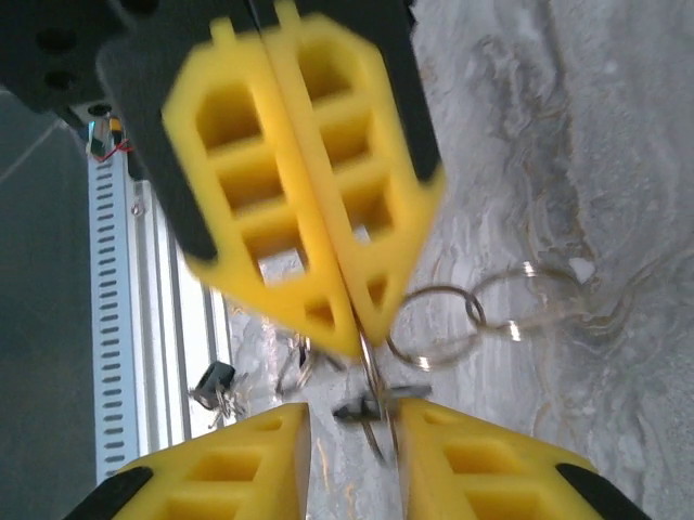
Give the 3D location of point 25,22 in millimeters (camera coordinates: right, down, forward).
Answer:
(-57, -42, 75)

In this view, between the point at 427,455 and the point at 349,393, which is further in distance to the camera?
the point at 349,393

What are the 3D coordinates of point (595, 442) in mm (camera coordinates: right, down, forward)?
(178, 131, 302)

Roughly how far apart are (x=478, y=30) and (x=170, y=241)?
344 mm

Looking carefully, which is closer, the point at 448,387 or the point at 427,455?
the point at 427,455

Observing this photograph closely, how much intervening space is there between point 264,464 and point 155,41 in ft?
0.225

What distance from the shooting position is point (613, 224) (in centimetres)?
33.2

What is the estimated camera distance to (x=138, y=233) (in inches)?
15.65

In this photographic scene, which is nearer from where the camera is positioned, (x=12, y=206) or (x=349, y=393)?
(x=349, y=393)

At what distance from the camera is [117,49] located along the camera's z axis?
6.5 cm

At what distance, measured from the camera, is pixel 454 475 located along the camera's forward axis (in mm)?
62

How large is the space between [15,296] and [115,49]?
45.1 centimetres

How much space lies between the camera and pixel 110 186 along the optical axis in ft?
1.366

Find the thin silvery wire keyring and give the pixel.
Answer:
[370,379]

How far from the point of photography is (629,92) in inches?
13.85

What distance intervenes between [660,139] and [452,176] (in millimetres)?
168

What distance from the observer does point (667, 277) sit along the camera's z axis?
1.040ft

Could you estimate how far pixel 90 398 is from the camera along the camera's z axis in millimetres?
372
